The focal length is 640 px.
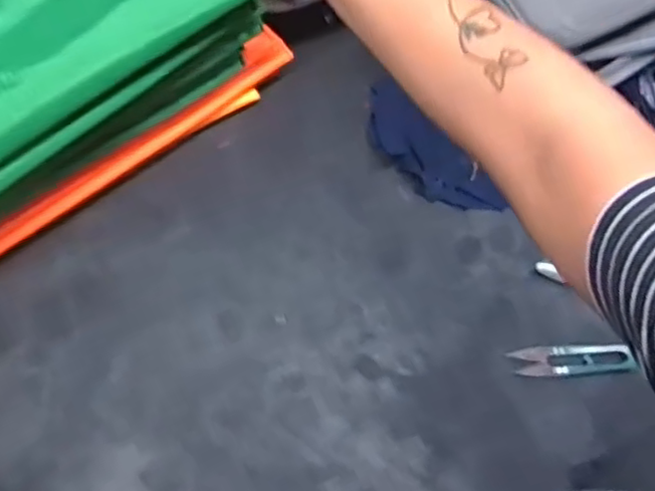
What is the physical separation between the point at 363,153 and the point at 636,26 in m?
0.244

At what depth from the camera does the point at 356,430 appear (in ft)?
1.635

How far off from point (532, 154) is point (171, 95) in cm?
29.2

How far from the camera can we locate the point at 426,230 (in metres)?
0.554

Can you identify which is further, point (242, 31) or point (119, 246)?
point (119, 246)

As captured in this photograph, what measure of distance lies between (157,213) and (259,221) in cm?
9.0

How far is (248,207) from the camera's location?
566 mm

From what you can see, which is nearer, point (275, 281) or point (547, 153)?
point (547, 153)

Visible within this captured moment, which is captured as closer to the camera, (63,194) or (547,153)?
(547,153)

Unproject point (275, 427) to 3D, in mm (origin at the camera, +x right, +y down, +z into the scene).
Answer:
(-41, 143, 495)

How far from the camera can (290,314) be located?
0.529 meters

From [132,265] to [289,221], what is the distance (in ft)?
0.460

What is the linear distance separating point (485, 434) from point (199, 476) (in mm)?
226

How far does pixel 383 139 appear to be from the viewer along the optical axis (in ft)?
1.878

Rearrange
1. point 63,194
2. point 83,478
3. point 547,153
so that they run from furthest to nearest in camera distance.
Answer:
point 63,194 → point 83,478 → point 547,153

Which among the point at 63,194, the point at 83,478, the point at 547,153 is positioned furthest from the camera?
the point at 63,194

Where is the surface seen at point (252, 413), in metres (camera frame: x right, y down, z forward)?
(-0.059, 0.132, 0.497)

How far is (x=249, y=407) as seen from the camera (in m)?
0.498

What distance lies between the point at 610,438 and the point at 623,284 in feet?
0.867

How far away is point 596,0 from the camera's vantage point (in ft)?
1.547

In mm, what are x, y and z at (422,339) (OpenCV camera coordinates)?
(78, 78, 521)

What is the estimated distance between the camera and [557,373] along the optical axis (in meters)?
0.507

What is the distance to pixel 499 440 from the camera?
497 mm
